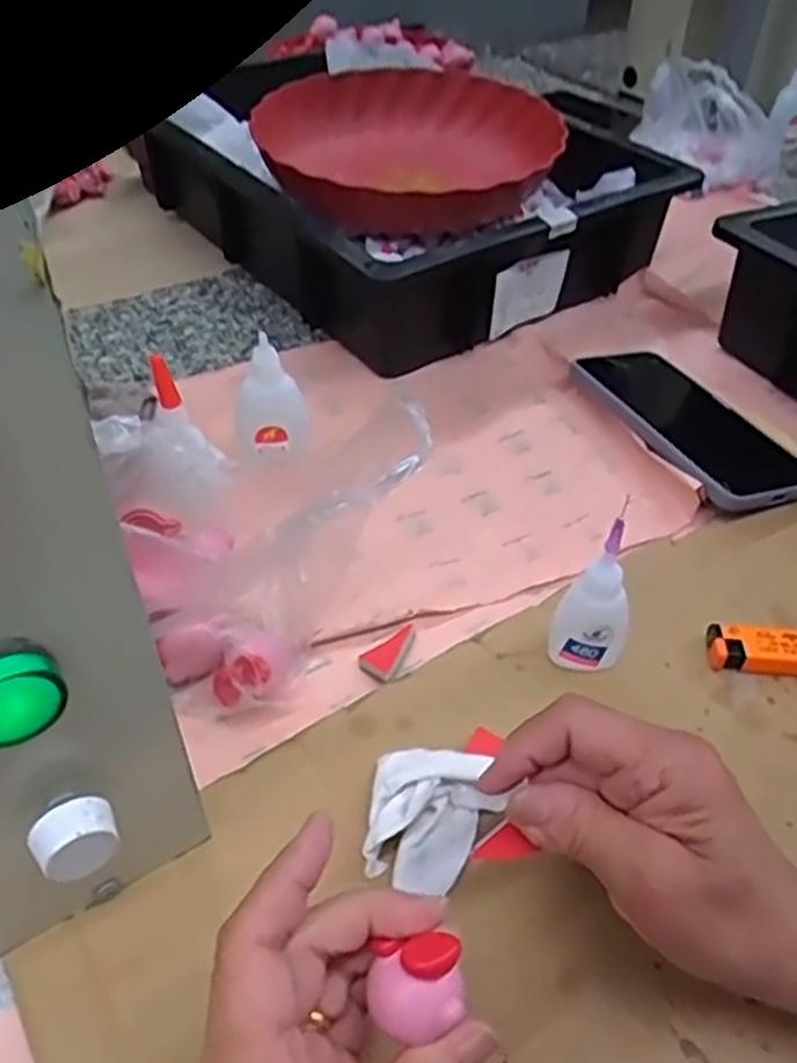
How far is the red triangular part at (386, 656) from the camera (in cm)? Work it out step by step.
Opposite edges: (359, 667), (414, 629)
True span ≈ 3.2 cm
Span in pixels = √((414 − 359)² + (667 − 629)²) = 67 px
Focal length ≈ 840 px
Depth = focal length × true span ÷ span in pixels = 840 × 3.2 ÷ 67 = 40.1 cm
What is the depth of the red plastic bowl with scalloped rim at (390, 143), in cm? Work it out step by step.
Opposite edges: (252, 136), (568, 136)
True span ≈ 25.9 cm
Span in pixels = 568 − 252 = 316 px
Depth = focal length × true span ÷ span in pixels = 840 × 25.9 ÷ 316 = 68.8 cm
